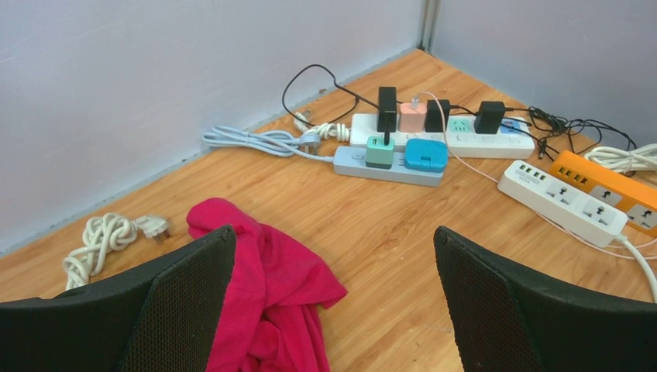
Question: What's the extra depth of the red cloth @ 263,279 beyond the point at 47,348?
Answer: roughly 30.9 cm

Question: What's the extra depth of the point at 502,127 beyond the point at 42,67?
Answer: roughly 15.4 cm

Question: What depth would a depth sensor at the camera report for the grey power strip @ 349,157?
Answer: roughly 54.8 cm

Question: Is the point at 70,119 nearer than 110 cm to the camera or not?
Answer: yes

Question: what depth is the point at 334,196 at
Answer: roughly 53.4 cm

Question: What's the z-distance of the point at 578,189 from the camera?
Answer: roughly 47.2 cm

